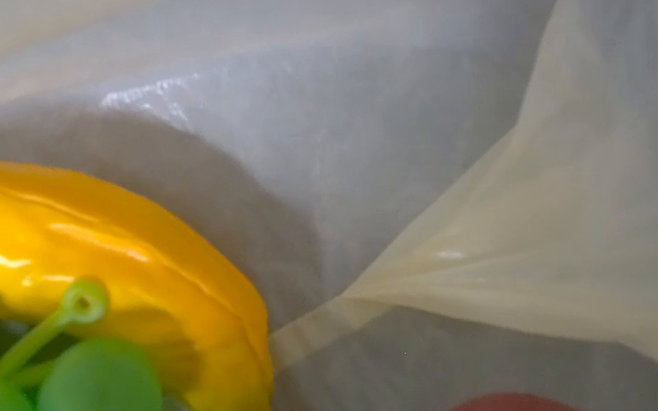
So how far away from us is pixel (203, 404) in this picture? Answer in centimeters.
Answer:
That's 7.7 cm.
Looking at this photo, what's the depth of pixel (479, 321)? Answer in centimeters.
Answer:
Its depth is about 11.2 cm.
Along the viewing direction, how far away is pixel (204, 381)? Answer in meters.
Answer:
0.076 m.
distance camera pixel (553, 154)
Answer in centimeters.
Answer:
Looks like 11.8 cm.
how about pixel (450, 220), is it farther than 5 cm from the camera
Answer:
Yep
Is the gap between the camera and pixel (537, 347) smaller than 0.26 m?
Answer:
Yep
